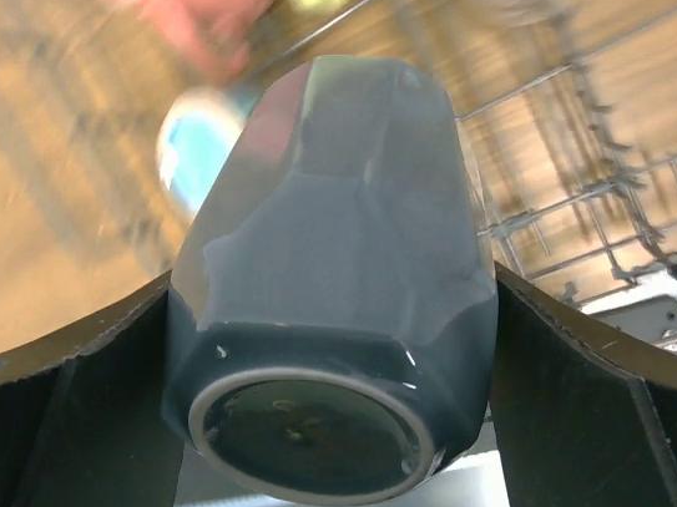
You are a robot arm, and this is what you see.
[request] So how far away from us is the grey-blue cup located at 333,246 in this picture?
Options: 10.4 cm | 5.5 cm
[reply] 10.4 cm
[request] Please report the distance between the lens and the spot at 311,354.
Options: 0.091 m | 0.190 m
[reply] 0.091 m
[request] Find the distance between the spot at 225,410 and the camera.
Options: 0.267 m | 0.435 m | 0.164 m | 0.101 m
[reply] 0.101 m
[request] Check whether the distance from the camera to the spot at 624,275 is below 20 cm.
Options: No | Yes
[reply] No
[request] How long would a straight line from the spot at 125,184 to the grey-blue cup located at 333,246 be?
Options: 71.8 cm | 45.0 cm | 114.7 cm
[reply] 45.0 cm
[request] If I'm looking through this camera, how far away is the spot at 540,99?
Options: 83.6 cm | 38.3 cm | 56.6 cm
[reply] 38.3 cm
